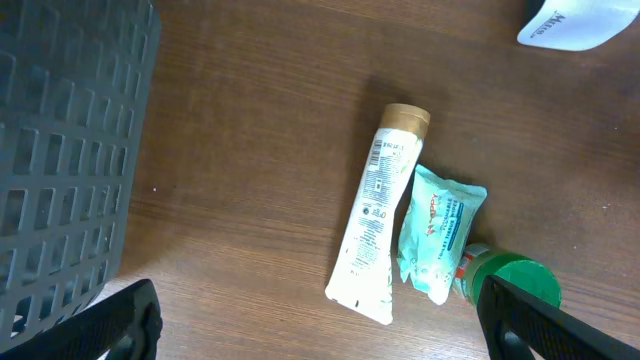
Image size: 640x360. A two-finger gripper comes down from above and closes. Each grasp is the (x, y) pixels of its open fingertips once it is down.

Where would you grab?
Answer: [[343, 199], [397, 215]]

